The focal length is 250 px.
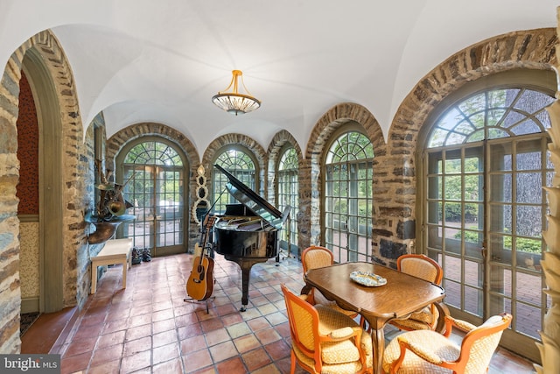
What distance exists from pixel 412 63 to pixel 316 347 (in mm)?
2892

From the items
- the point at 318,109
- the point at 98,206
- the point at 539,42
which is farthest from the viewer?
the point at 318,109

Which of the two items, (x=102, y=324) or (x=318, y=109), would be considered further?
(x=318, y=109)

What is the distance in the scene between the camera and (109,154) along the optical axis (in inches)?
192

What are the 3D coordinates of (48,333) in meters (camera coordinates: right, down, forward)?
(-2.27, 1.43, 2.42)

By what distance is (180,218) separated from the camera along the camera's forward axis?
224 inches

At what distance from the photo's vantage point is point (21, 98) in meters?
2.61

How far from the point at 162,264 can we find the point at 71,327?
2.26m

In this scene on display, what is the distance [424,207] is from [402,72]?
5.37 ft

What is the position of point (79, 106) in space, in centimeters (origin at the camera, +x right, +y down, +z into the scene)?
(-244, -98, 300)

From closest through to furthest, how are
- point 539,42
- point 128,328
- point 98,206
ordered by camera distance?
1. point 539,42
2. point 128,328
3. point 98,206

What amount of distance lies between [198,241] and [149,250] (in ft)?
3.26

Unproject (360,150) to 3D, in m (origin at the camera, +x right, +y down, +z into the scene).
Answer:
(1.30, -0.60, 3.99)

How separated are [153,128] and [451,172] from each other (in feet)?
17.3

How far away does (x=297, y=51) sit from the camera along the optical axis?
103 inches

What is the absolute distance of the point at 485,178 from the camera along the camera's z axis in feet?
8.27

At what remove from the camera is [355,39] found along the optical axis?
2.43 m

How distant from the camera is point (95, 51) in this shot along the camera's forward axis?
2516 mm

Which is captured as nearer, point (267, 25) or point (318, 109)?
point (267, 25)

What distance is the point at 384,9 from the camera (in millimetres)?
2057

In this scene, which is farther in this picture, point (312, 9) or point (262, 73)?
point (262, 73)

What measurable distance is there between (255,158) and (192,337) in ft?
15.1

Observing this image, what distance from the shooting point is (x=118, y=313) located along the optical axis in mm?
2957
